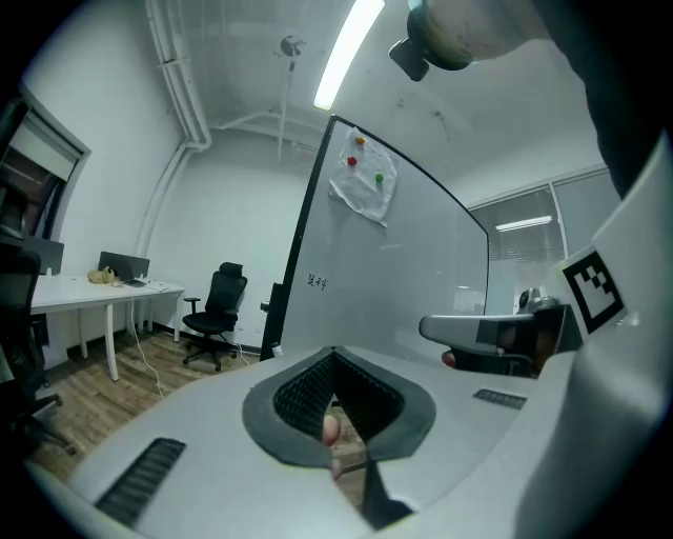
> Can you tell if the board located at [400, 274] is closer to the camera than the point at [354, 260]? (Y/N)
N
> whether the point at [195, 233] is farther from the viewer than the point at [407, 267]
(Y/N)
Y
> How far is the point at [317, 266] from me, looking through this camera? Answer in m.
0.374 meters
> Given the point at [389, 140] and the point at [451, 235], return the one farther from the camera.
the point at [389, 140]
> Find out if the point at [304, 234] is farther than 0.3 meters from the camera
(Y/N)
Y
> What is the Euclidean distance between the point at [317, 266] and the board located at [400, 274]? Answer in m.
0.267 meters
